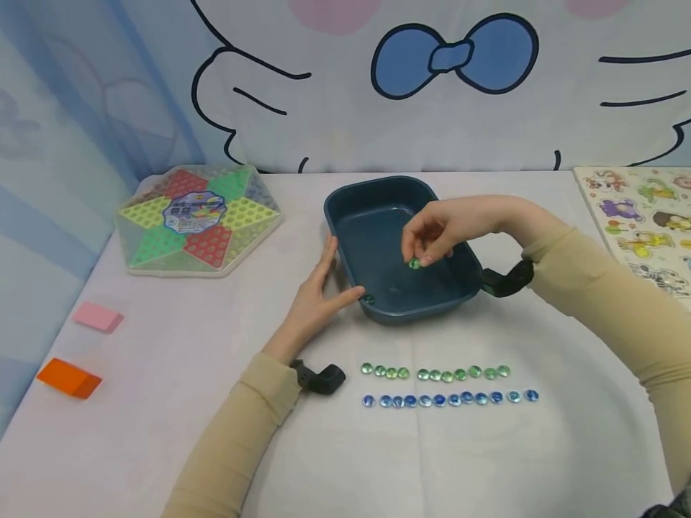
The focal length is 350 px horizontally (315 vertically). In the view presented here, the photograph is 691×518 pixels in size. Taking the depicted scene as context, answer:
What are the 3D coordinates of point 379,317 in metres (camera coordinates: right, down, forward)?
(0.046, 0.087, 0.469)

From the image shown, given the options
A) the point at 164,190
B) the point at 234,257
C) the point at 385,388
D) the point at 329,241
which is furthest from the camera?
the point at 164,190

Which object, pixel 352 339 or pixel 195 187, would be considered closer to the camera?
pixel 352 339

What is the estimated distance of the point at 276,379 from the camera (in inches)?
14.53

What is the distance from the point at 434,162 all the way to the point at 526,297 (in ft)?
0.97

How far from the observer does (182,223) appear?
0.56m

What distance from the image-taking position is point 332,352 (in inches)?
17.44

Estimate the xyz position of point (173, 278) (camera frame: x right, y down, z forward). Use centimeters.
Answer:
(-25.7, 3.2, 50.9)

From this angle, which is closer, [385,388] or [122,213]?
[385,388]

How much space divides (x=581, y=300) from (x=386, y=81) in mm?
387

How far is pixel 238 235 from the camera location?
0.55 metres

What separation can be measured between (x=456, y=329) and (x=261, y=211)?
1.184ft

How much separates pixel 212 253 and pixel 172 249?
0.216 ft

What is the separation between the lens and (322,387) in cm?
38.8

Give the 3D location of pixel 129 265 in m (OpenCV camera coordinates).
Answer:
(-0.330, 0.010, 0.519)

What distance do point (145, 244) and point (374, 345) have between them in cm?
39.3

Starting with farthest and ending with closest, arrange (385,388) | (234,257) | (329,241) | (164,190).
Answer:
(164,190) → (234,257) → (329,241) → (385,388)

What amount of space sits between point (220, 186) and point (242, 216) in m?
0.10

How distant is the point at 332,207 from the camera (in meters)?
0.52

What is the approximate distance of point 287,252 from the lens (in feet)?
1.78

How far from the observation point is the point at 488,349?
1.469ft

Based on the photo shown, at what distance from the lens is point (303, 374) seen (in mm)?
397
